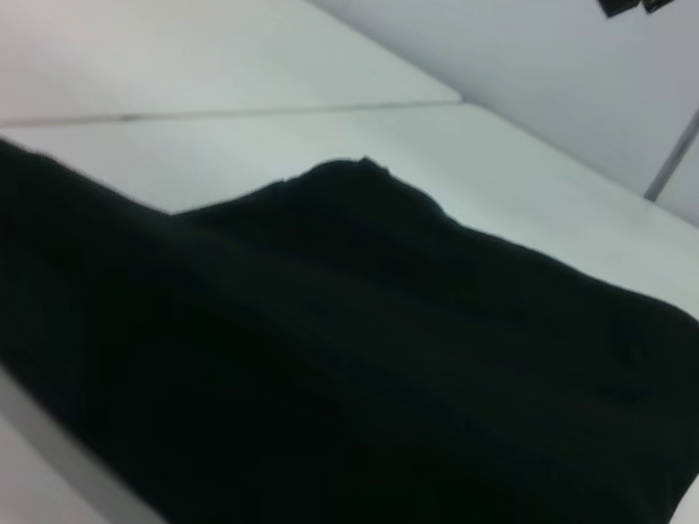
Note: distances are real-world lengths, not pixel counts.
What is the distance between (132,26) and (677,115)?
1.572 ft

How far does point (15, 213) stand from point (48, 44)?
11.44 inches

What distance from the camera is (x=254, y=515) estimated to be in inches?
9.31

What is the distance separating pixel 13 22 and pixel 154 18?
5.87 inches

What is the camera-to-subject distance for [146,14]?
0.646m

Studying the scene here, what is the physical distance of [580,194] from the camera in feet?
2.354

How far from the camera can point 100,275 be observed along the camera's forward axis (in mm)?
249

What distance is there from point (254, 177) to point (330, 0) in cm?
51.7

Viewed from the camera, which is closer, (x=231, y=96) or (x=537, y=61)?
(x=231, y=96)

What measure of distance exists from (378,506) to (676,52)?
25.22 inches

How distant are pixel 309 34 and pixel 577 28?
25.1 centimetres

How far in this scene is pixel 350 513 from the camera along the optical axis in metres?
0.236

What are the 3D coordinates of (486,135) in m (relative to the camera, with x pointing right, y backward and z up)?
(0.125, -0.767, 0.116)

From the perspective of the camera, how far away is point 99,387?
0.815 ft

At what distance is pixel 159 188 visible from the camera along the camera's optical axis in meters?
0.410

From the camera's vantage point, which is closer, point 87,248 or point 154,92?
point 87,248

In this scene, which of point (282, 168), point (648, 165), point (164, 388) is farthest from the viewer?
point (648, 165)

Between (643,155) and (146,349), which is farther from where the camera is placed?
(643,155)

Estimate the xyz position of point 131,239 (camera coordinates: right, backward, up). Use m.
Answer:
(-0.066, -0.252, 0.007)

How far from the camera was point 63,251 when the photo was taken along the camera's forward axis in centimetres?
25.3

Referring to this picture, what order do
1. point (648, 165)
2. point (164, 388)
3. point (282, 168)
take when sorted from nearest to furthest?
point (164, 388) → point (282, 168) → point (648, 165)

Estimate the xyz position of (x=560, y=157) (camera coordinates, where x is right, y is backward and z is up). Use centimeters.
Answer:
(20.2, -80.9, 10.1)

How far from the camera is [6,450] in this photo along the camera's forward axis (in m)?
0.233
